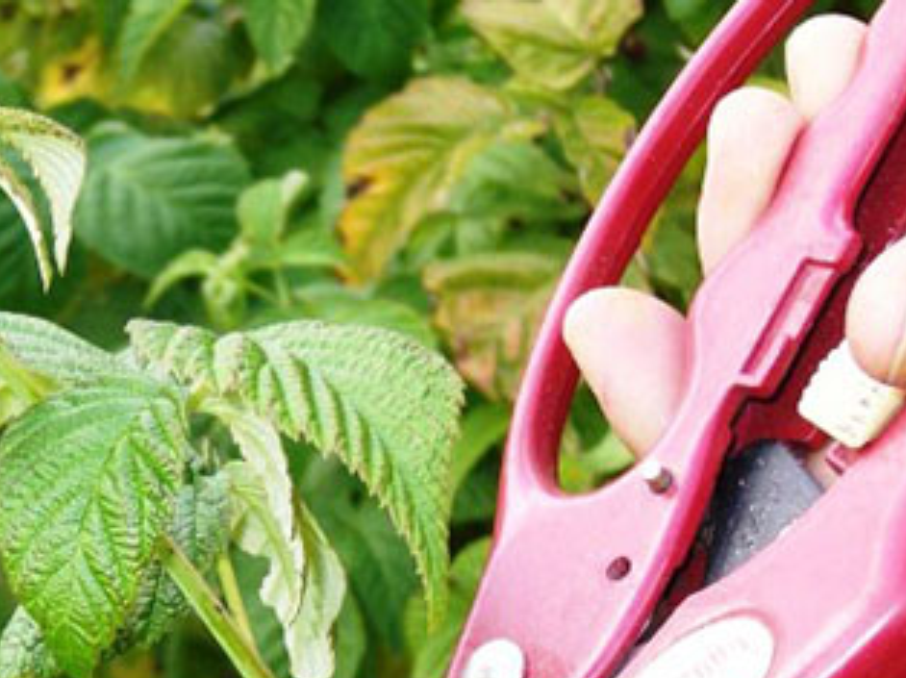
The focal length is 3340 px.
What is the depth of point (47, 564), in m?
0.432
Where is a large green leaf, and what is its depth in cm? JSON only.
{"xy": [341, 411], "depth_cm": 45.3}
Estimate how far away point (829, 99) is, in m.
0.506
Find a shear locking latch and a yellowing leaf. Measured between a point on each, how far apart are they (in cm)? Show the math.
Shear locking latch: at (849, 399), depth ≈ 45.6 cm
Yellowing leaf: at (414, 160), depth ≈ 81.8 cm
Gap across the image ≈ 8.3 cm
Depth gap = 81.8 - 45.6 = 36.2 cm
Distance = √(gap across the image² + depth gap²) = √(8.3² + 36.2²) = 37.1 cm
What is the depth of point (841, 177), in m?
0.491
